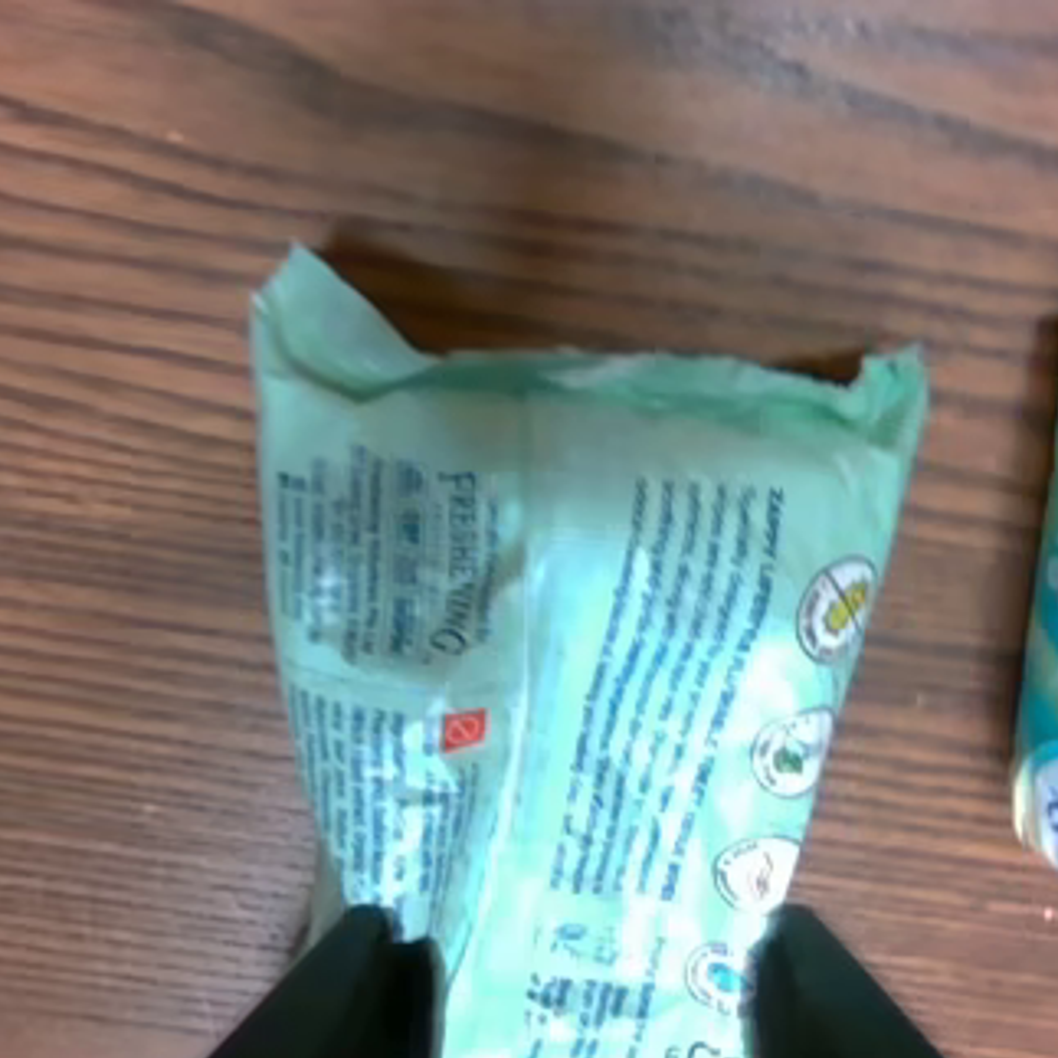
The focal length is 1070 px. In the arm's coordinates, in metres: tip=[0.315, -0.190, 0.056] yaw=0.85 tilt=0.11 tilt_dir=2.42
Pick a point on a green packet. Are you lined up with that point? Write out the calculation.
Green packet: pixel (584, 529)
Where the gripper would land: (546, 762)
Offset right in the picture ≈ 0.003 m
Offset up in the picture ≈ 0.031 m
Picture right, in the arm's axes = (cos(yaw), sin(yaw)) = (cos(0.85), sin(0.85)) = (0.660, 0.751)
Picture up, in the arm's axes = (-sin(yaw), cos(yaw)) = (-0.751, 0.660)
Move = offset right × picture right + offset up × picture up = 0.003 × (0.660, 0.751) + 0.031 × (-0.751, 0.660) = (-0.021, 0.023) m
Goal = tip + move = (0.315, -0.190) + (-0.021, 0.023) = (0.294, -0.167) m
Length of the move = √((-0.021)² + 0.023²) = 0.031 m
Lined up (within 0.02 m)? 0.031 ≥ 0.02, so no
